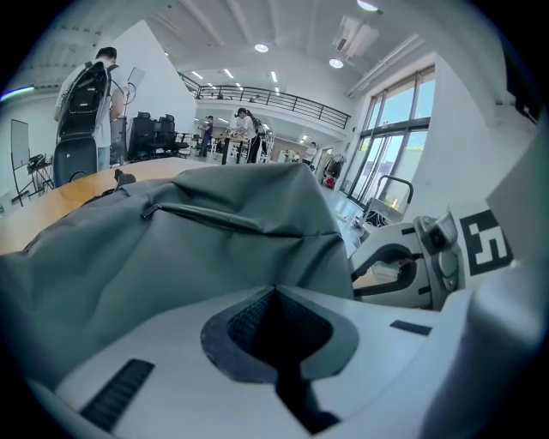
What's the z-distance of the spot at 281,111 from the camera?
4.49 m

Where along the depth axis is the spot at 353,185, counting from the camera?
4.07 m

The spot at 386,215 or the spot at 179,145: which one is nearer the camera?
the spot at 386,215

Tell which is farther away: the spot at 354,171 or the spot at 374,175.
the spot at 354,171

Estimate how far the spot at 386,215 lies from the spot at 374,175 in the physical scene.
2.93 m

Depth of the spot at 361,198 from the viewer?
3.58 m

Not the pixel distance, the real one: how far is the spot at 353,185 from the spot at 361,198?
0.74 m

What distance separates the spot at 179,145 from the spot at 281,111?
4.28 m

